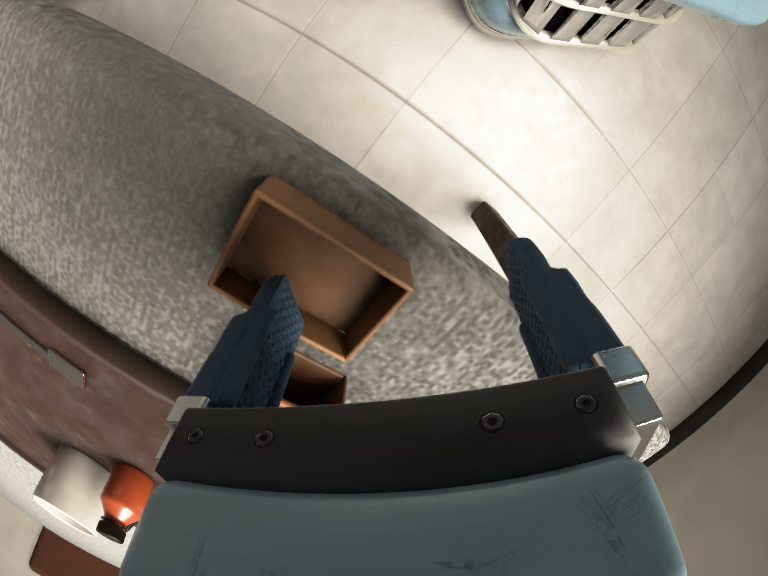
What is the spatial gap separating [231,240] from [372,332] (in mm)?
77

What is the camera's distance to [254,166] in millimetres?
152

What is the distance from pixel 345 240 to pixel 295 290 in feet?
0.164

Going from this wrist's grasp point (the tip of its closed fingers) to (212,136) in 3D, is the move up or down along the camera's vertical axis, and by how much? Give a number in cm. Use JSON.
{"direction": "up", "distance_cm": 6.9}

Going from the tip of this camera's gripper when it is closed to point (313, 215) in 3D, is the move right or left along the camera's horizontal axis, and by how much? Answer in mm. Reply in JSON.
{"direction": "left", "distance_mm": 36}

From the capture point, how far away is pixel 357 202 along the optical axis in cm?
16.8

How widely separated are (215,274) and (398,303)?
0.085 meters

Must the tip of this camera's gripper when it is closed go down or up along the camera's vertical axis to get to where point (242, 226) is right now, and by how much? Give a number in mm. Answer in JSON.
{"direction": "up", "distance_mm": 24}

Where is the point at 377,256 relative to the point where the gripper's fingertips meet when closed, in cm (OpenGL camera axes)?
(-0.9, 1.2, -0.3)

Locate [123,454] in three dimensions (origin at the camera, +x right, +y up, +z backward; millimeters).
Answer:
(-285, -182, -289)

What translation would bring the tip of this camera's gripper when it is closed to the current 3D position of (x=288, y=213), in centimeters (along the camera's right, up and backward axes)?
(-4.4, 2.8, 1.8)

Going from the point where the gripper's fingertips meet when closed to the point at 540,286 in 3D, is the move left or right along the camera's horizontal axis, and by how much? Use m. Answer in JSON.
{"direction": "right", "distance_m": 0.043}

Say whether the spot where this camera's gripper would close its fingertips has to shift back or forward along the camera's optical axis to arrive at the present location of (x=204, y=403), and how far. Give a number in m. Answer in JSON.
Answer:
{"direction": "back", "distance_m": 0.066}

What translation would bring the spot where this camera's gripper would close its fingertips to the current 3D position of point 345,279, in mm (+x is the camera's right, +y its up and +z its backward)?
(-26, 3, -25)

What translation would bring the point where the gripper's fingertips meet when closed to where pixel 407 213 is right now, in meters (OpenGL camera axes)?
(0.007, 0.040, -0.042)

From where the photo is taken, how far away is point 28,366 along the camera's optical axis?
22.2 centimetres

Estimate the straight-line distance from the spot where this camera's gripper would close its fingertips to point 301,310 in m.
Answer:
0.059

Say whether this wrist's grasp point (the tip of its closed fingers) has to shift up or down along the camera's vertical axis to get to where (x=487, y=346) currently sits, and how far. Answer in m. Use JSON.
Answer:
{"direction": "down", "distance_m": 0.037}

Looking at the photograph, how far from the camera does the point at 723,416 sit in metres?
1.349

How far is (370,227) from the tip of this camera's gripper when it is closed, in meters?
0.035
